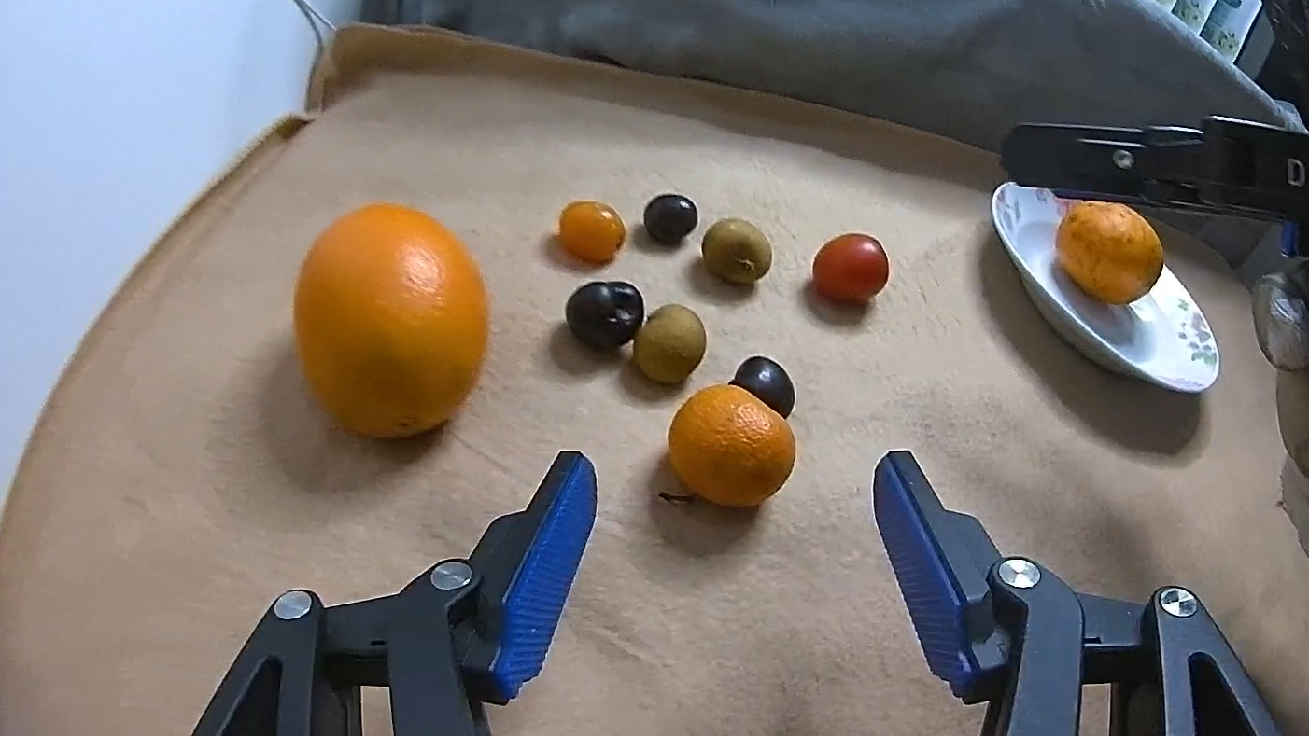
Question: In normalised coordinates running from -1 at the right edge to +1 at the left edge, is the floral white plate at [1177, 339]'s horizontal coordinate positive or negative?
Answer: negative

Question: In image coordinates where x increases rightward, what sign, negative or positive, does the horizontal displacement from the red tomato at [851, 269] to the small orange tomato at [591, 231] have?
Answer: negative

Question: To slide the floral white plate at [1177, 339] away from the centre of the photo, which side of it should you push on, left or right?
Answer: left

Question: If the arm must stay on the far side of the red tomato at [851, 269] from the small orange tomato at [591, 231], which side of the red tomato at [851, 269] should it be on, right or left?
Answer: right

